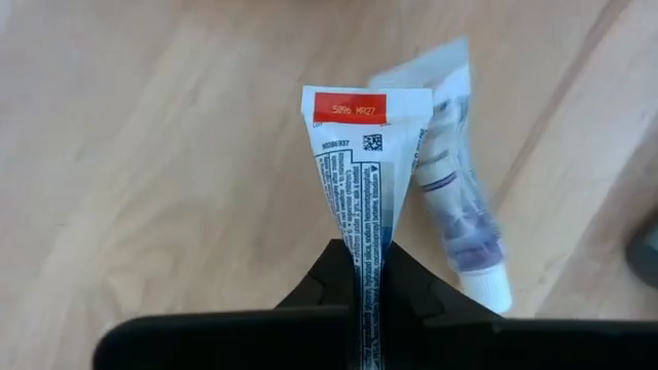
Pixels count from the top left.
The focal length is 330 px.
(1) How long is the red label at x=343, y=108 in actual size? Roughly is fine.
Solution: 18 mm
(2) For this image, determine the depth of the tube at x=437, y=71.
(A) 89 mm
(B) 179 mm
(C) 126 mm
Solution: C
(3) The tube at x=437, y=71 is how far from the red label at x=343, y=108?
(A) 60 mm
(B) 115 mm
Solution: A
